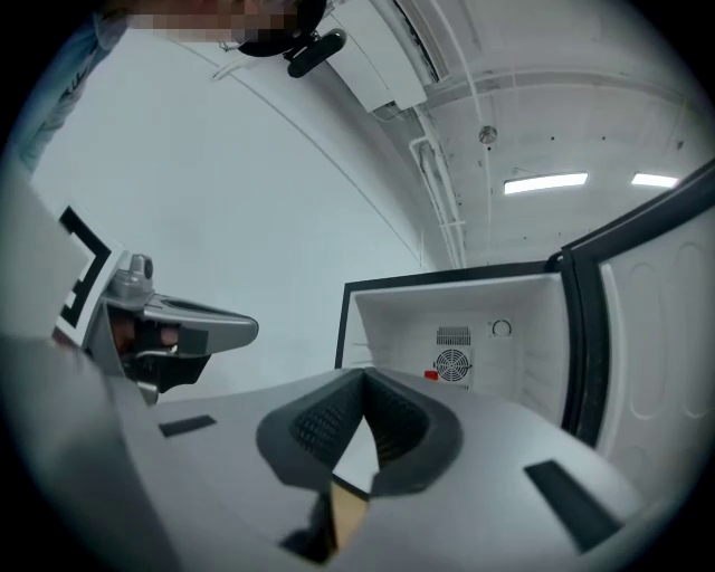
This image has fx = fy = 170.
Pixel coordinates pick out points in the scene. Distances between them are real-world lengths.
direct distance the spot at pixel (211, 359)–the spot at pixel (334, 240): 0.800 m
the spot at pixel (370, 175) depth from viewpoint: 1.400 m
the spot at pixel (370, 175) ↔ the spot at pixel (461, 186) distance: 2.165 m
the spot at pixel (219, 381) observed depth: 0.410 m
